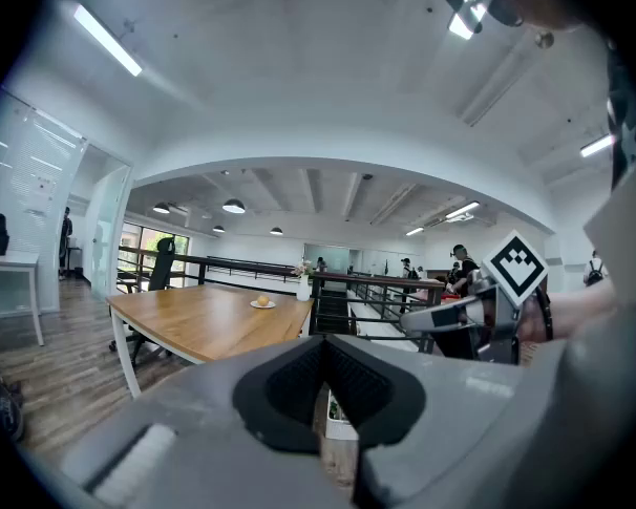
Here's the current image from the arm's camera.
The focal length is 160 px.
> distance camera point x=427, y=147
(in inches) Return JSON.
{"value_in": 57.3}
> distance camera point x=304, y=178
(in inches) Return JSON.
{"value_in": 163.1}
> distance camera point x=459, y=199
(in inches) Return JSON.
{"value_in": 133.9}
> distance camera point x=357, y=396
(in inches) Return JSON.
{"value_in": 2.7}
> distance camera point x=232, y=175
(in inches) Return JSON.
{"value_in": 159.0}
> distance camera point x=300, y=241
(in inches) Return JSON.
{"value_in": 215.4}
